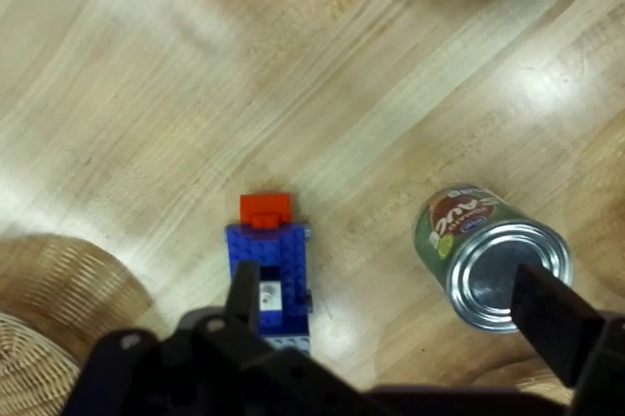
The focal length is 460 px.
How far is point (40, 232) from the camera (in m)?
0.31
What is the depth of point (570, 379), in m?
0.13
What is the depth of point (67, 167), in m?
0.30
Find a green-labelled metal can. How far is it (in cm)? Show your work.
Position in the image: (477, 238)
Edge pixels: (444, 289), (528, 216)
Apparent size = sqrt((528 - 444)**2 + (289 - 216)**2) = 111 px
True size ~ 5.8 cm
Distance from the camera = focal length * true size / apparent size = 460 * 5.8 / 111 = 24.0 cm
